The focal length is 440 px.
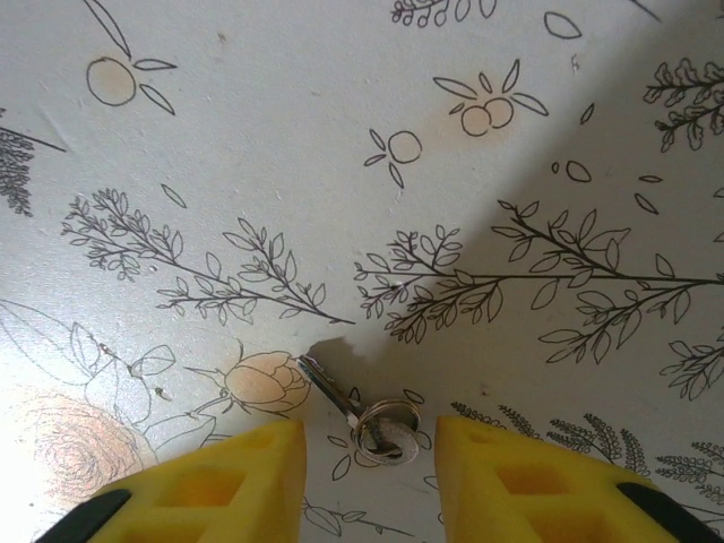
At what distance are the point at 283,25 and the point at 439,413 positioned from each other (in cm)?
8.2

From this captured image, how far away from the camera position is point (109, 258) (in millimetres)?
88

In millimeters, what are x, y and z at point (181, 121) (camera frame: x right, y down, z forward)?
(-33, -26, 78)

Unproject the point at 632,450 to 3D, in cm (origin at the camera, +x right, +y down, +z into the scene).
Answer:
(6.0, 4.1, 9.8)

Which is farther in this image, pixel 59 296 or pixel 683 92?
pixel 59 296

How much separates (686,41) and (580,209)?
0.03m

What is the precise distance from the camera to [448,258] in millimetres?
84

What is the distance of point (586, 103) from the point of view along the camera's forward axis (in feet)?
0.24

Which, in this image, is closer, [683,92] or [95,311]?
[683,92]

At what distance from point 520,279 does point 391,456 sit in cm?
5.0

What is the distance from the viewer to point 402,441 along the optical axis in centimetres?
10.0

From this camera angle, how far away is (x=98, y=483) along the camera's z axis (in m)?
0.11

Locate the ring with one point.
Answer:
[385, 434]

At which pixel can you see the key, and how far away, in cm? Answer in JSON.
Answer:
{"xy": [341, 396], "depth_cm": 9.6}

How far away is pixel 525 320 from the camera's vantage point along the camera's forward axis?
8.8cm

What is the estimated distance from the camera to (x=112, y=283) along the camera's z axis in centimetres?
9.0

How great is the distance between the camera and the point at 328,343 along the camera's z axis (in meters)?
0.09

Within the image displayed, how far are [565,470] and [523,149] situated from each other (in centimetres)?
5.3
